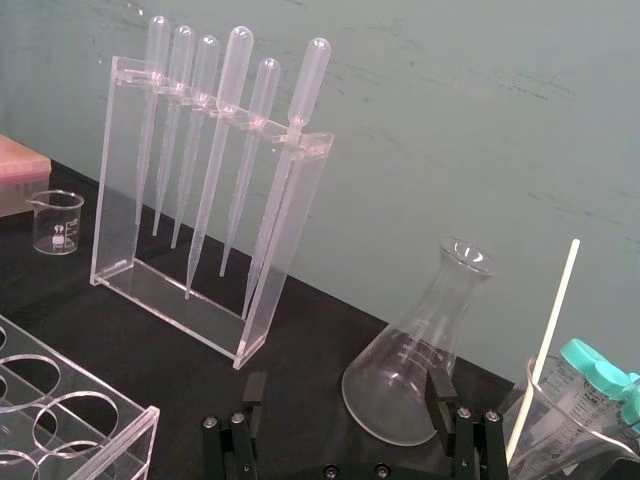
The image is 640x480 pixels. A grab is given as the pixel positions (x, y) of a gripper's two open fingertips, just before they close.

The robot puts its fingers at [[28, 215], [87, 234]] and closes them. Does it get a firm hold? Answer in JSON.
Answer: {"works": true}

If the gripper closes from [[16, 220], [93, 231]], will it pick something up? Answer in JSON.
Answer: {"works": true}

